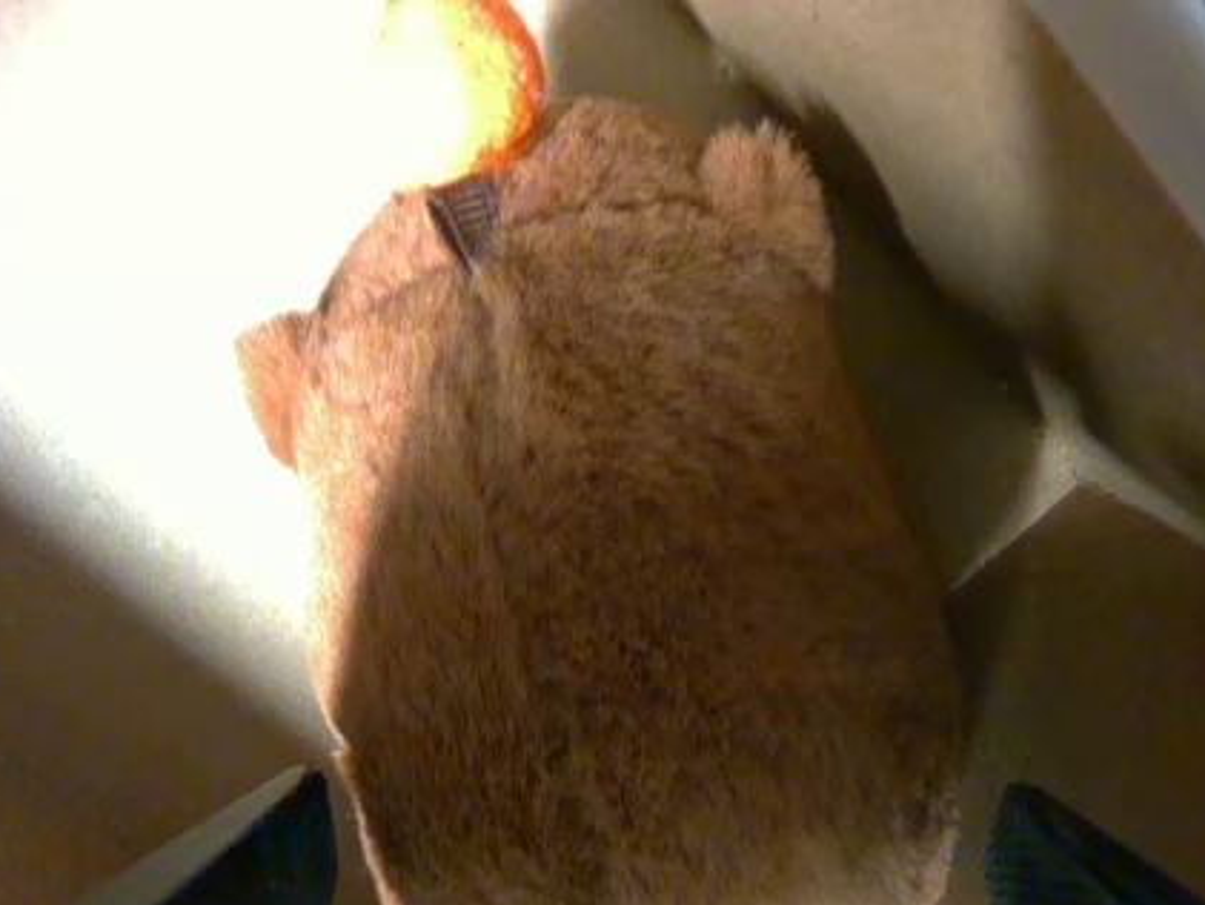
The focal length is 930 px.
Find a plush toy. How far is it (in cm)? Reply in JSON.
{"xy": [636, 685], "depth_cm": 8.1}
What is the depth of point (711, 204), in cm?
9.3
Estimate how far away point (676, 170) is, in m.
0.093
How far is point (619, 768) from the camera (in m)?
0.081
